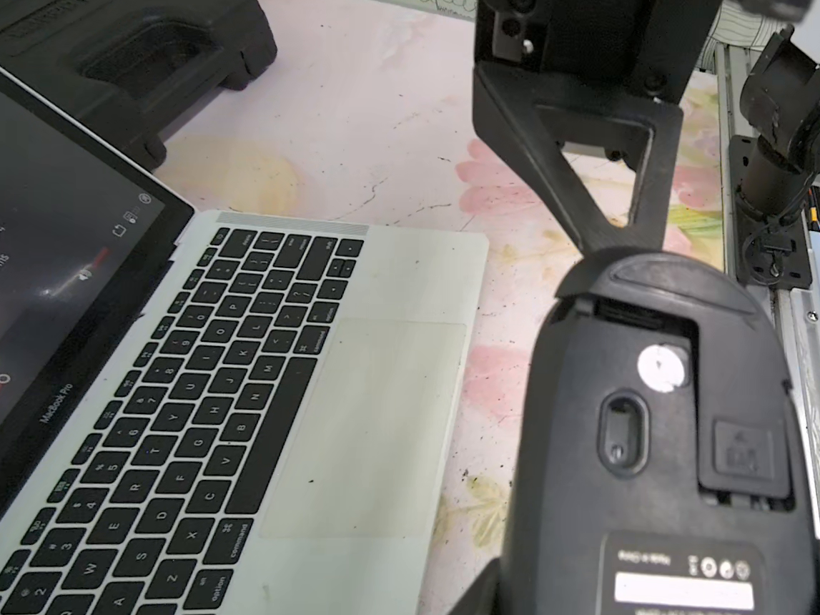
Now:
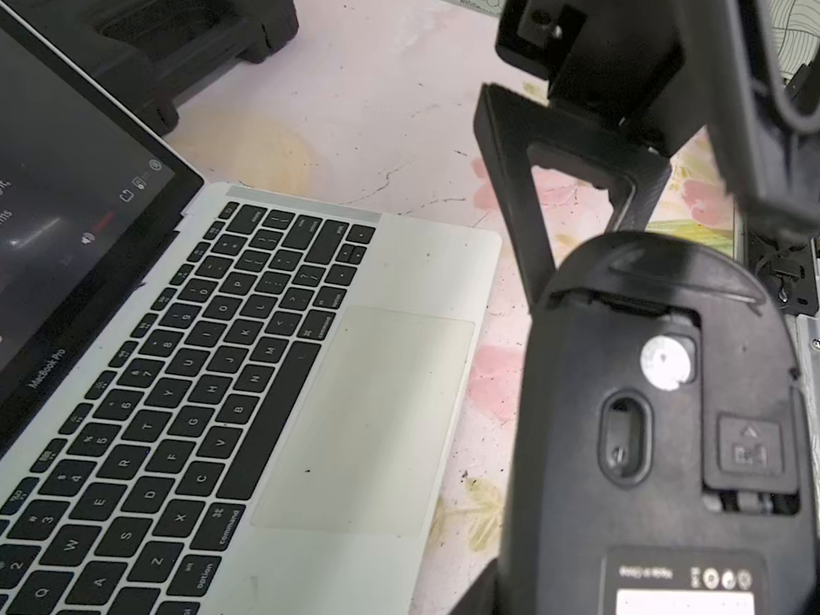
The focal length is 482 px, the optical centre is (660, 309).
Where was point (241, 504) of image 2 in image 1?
[249, 518]
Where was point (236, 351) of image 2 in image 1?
[236, 372]
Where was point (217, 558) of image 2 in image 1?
[229, 570]
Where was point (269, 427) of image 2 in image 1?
[272, 442]
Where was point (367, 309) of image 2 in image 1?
[359, 320]
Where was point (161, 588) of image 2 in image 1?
[178, 603]
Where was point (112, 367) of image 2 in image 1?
[118, 396]
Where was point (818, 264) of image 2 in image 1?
[810, 236]
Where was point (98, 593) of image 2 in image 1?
[118, 612]
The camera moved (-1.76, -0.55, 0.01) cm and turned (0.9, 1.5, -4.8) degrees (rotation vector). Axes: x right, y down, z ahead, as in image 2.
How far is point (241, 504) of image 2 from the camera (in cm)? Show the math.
Same point in image 1: (249, 518)
Lens distortion: small, but non-square pixels can throw off triangulation
Depth ≈ 25.6 cm
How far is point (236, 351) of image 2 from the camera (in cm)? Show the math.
Same point in image 1: (236, 372)
Lens distortion: small
Without the rotation = (236, 372) rotated by (-0.9, -1.5, 4.8) degrees = (208, 344)
Parallax in x = 208 - 236 = -28 px
Pixels from centre = 208 - 660 = -452 px
Depth = (focal length * move right - pixels from centre * move ahead) / parallax = (482 * (-1.76) - (-452) * 0.01) / (-28) = (-848.32 - (-4.52)) / (-28) = -843.8 / (-28) = 30.1 cm
